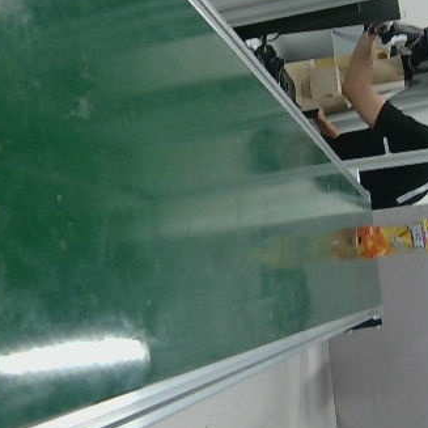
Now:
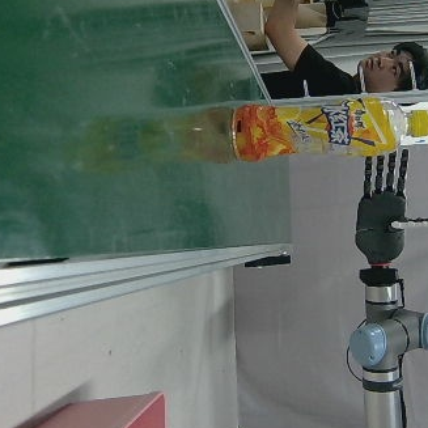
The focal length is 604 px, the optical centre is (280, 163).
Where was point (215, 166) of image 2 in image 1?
[286, 259]
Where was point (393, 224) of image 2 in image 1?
out of view
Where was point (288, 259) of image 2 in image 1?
[379, 322]
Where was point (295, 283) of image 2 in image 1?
[389, 343]
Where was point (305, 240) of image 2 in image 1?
[395, 300]
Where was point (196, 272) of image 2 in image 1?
[271, 366]
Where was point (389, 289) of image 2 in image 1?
out of view
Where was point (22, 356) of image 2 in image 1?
out of view
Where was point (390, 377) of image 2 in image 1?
out of view
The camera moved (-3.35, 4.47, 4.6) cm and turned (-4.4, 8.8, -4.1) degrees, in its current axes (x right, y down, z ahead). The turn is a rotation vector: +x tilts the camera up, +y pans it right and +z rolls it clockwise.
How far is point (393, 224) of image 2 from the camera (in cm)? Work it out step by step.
Match in image 1: out of view, so can't triangulate
Depth by eye ≈ 135.0 cm
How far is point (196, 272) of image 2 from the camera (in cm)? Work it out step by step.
Match in image 1: (271, 366)
Lens distortion: small
Without the rotation = (271, 366) rotated by (4.4, -8.8, 4.1) degrees = (166, 314)
Parallax in y = 314 − 272 = 42 px
Pixels from centre = 314 − 163 = 151 px
Depth = (focal length × move down − pixels from centre × move ahead) / parallax = (604 × 4.47 − 151 × 4.6) / 42 = (2699.88 − 694.6) / 42 = 2005.28 / 42 = 47.7 cm
